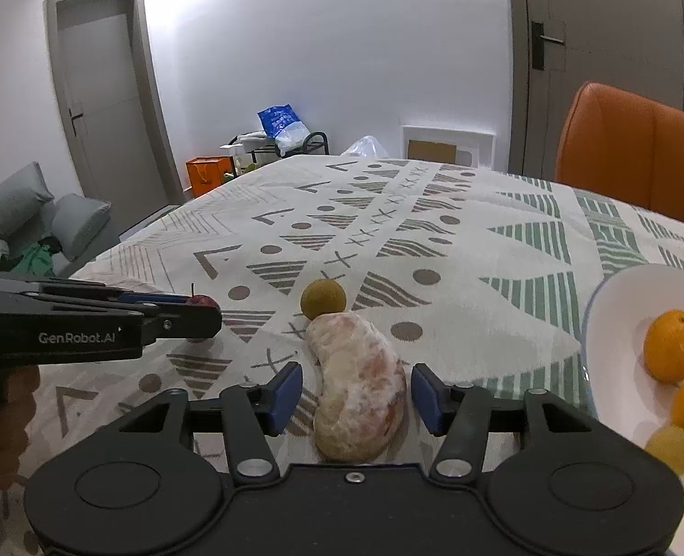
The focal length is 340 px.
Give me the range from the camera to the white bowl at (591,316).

13 centimetres from the camera.

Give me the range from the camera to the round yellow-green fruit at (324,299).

20 centimetres from the camera.

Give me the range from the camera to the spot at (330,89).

168 centimetres from the camera.

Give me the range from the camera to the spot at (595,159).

45 centimetres from the camera.

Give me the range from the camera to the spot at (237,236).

31 centimetres from the camera.

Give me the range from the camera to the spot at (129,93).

199 centimetres from the camera.

